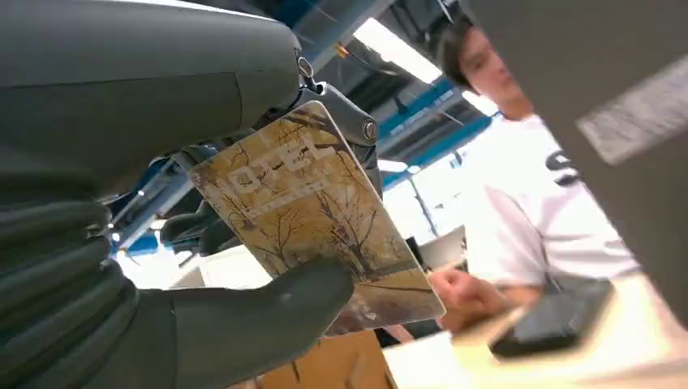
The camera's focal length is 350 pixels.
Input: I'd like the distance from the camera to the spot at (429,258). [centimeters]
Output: 289.8 centimeters
